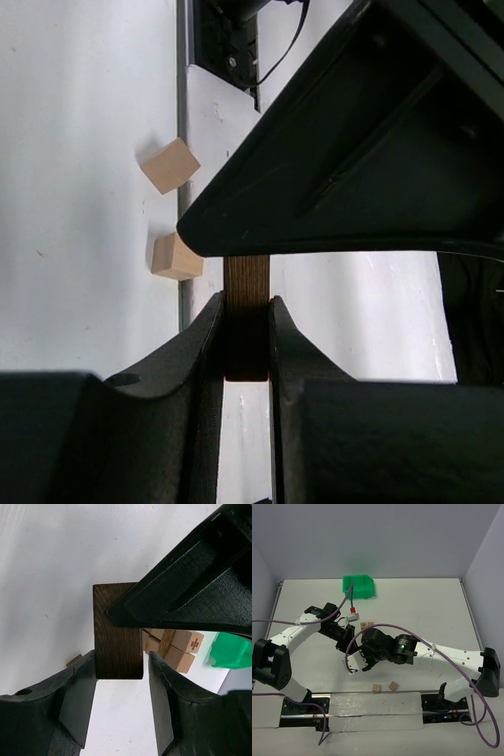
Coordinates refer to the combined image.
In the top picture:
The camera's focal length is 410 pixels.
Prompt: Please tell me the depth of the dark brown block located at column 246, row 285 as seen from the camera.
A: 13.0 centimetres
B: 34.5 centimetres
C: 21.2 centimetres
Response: A

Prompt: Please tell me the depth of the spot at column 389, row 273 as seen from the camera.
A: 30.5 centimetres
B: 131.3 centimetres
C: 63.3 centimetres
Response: C

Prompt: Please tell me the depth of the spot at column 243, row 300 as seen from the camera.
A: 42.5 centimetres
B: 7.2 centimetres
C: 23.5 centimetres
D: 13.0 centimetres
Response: D

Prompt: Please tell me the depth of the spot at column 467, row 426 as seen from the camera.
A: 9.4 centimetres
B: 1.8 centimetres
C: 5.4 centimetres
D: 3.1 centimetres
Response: D

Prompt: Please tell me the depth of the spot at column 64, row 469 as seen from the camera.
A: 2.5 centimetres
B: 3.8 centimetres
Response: B

